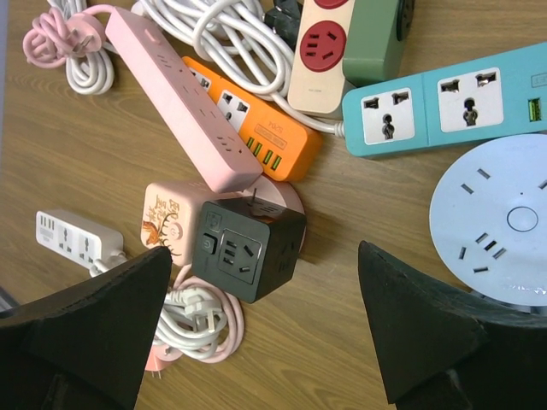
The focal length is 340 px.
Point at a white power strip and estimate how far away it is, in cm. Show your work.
Position in the image: (86, 243)
Opposite edges: (71, 260), (87, 219)
Size in the image = sqrt((87 - 71)^2 + (260 - 219)^2) = 44 px
Actual size ≈ 5.7 cm
Distance = focal length * actual size / size in the image = 340 * 5.7 / 44 = 44.0 cm
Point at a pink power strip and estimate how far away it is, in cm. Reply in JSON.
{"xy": [226, 164], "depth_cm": 24.6}
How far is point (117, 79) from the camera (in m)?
0.41
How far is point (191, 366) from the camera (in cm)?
38.8
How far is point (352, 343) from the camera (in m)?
0.28
